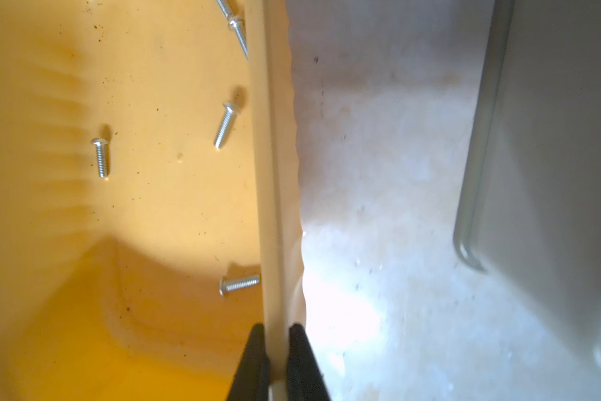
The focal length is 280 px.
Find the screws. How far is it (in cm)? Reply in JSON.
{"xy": [227, 125], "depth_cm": 15.1}
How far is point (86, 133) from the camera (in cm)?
16.3
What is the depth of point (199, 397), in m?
0.145
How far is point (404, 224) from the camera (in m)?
0.187
